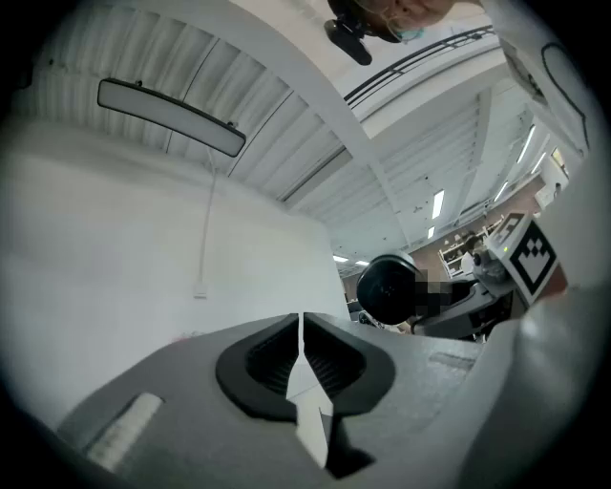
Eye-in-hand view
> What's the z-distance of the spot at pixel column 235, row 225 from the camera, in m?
1.35 m
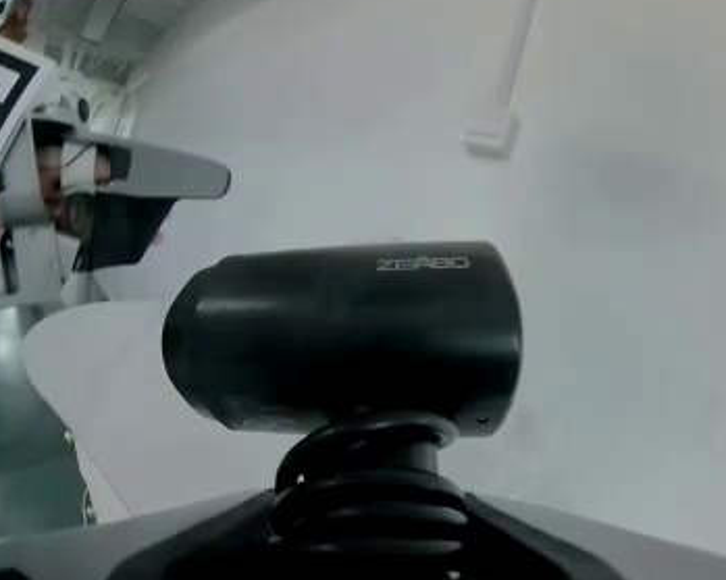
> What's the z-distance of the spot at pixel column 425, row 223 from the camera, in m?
0.68 m
